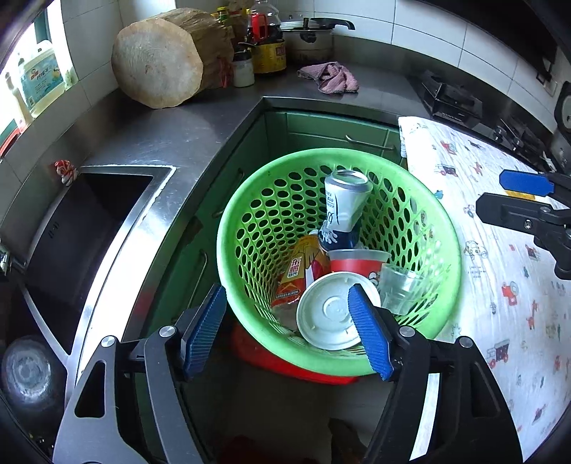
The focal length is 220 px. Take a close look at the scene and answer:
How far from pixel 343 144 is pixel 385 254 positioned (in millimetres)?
382

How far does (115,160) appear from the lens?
14.74 inches

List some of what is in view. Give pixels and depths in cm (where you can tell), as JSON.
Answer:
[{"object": "green perforated basket", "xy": [223, 228], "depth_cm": 22.0}, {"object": "red cup", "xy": [353, 264], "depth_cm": 25.7}, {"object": "wooden chopping block", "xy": [160, 61], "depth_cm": 35.7}, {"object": "steel sink", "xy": [89, 221]}, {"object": "clear plastic cup", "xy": [401, 289]}, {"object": "white lid", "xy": [328, 314], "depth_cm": 23.5}]

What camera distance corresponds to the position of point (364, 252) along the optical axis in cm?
25.5

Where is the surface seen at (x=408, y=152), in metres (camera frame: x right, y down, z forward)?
(0.233, -0.152, 0.363)

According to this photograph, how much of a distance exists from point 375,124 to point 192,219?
0.466 m

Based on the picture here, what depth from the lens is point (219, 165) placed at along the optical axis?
1.183 ft

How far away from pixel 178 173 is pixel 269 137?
33.1 centimetres

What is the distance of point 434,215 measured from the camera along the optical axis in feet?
0.753

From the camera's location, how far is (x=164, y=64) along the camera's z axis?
1.197 ft

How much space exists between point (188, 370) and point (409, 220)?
303 mm

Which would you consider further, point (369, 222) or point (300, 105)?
point (300, 105)

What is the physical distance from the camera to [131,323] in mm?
197

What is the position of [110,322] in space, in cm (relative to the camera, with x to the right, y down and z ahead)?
(-21.8, 11.3, 18.8)

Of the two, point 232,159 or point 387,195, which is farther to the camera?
point 232,159

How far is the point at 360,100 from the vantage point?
1.494 feet

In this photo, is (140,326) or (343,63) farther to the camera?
(343,63)

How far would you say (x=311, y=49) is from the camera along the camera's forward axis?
22.20 inches
